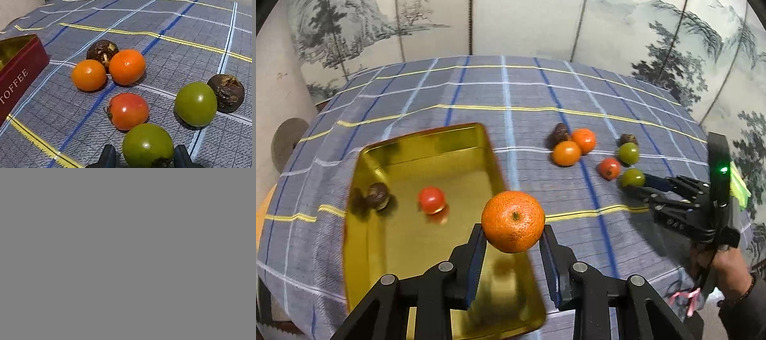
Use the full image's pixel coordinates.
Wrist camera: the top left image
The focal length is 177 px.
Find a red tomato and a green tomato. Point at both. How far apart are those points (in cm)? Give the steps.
Red tomato: pixel (128, 110), depth: about 14.1 cm
Green tomato: pixel (146, 147), depth: about 10.8 cm
Gap across the image: about 2.5 cm
Depth gap = 14.1 - 10.8 = 3.3 cm
Straight-line distance = sqrt(gap across the image^2 + depth gap^2) = sqrt(2.5^2 + 3.3^2) = 4.1 cm
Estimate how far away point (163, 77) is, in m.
0.199
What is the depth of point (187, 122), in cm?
14.4
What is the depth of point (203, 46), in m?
0.238
